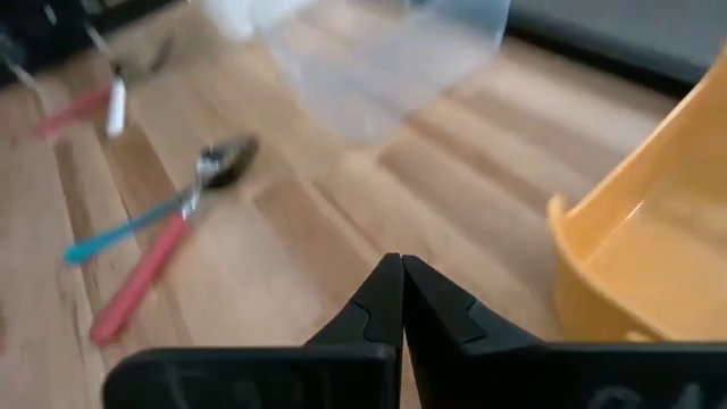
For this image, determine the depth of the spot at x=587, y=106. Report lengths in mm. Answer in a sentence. The range from the camera to the spot at x=587, y=106 is 275 mm.
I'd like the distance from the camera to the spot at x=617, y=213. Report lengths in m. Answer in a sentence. In this image, the depth of the spot at x=617, y=213 is roughly 0.21 m.
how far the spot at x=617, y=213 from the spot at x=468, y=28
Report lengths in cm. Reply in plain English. Straight-line distance, the spot at x=617, y=213 to the spot at x=468, y=28: 24 cm.
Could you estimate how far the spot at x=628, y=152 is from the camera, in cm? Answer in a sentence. The depth of the spot at x=628, y=152 is 24 cm.
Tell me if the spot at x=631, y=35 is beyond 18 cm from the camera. yes
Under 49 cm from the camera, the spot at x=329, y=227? yes
